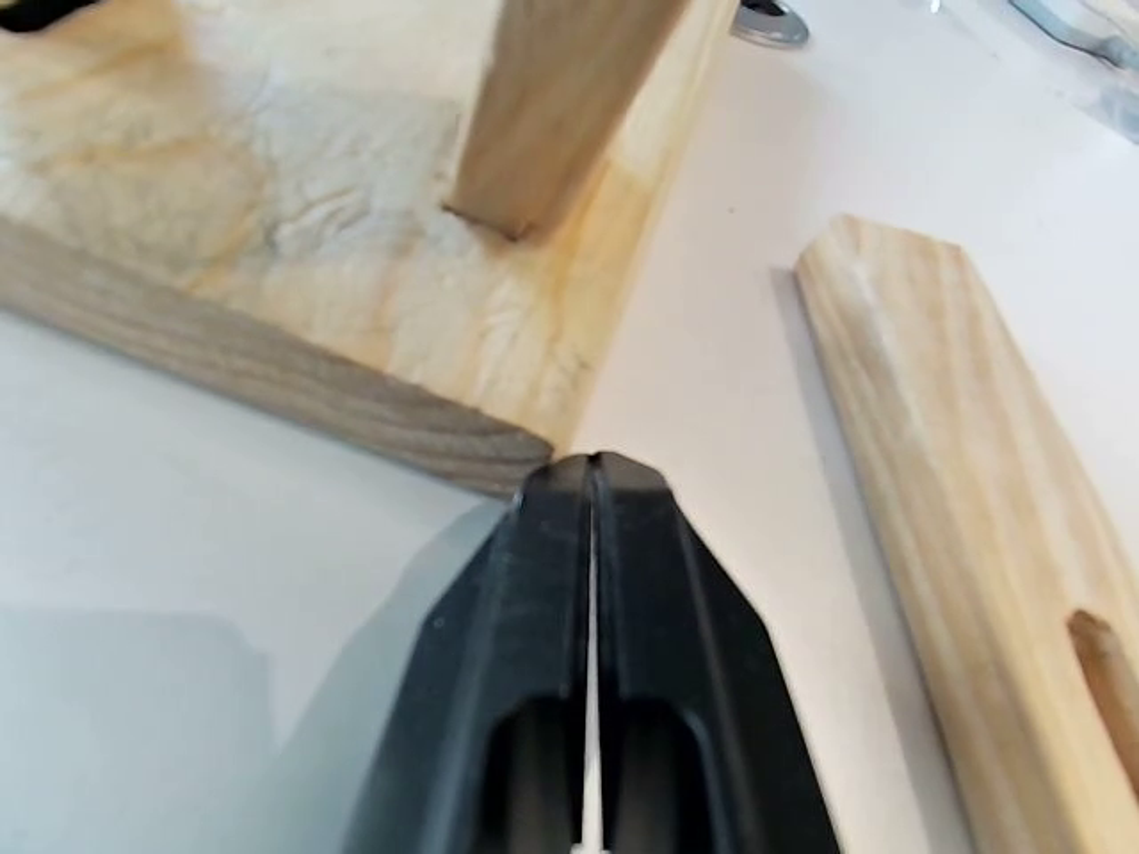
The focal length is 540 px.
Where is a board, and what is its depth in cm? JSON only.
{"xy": [1015, 579], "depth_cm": 9.7}
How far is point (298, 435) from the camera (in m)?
0.09
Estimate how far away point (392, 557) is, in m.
0.09
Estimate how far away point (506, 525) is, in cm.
7.4
